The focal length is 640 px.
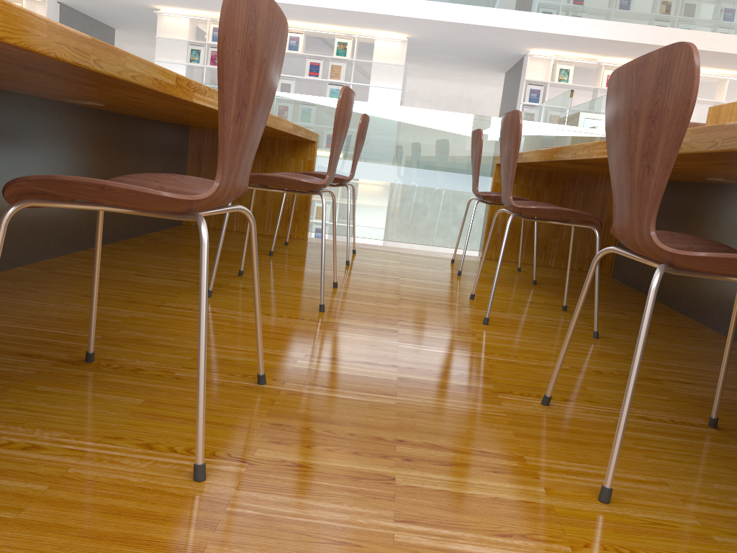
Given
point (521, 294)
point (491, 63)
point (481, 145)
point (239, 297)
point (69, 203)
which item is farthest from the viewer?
point (491, 63)

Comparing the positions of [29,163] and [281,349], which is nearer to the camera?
[281,349]

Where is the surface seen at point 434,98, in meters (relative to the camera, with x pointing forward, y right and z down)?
(13.30, 1.37, -3.71)

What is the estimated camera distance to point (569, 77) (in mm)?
9213

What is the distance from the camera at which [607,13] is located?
26.1 feet

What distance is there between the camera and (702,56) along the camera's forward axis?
8.22 m

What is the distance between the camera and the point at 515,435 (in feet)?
3.93

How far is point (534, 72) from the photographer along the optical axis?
946 cm

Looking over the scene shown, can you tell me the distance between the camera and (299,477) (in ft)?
3.11

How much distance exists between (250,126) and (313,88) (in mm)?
10978

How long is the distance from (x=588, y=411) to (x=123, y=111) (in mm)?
2012

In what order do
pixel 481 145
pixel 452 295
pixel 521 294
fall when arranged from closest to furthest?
pixel 452 295 < pixel 521 294 < pixel 481 145

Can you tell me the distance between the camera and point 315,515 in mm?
851

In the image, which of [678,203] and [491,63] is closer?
[678,203]

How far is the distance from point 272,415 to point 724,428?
97 centimetres

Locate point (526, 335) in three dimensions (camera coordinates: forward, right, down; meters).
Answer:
(2.01, 0.50, 0.18)

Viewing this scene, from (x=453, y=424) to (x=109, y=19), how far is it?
37.3 ft

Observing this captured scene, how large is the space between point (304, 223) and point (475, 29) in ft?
18.7

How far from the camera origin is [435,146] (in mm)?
3730

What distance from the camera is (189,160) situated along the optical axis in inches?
143

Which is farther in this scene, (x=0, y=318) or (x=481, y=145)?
(x=481, y=145)

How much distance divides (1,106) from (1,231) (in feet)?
4.08

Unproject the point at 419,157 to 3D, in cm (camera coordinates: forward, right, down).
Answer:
(374, 30, -70)
